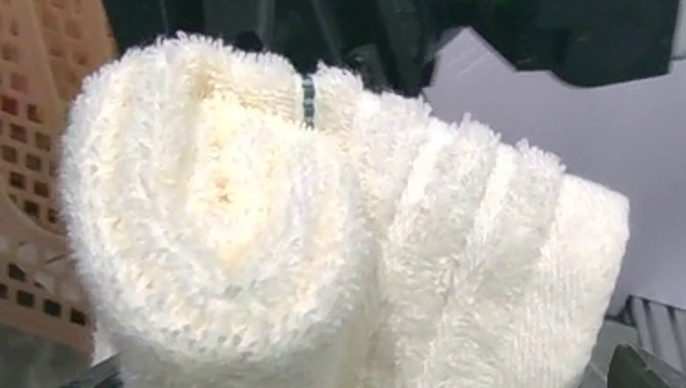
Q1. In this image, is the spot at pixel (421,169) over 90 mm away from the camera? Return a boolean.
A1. true

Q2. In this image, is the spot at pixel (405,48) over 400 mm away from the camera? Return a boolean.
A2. false

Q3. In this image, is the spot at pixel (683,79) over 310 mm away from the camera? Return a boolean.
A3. true

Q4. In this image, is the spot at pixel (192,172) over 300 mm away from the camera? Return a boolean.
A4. false

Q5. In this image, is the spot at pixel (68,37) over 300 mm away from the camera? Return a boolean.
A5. true

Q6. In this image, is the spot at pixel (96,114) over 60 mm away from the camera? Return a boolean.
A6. true

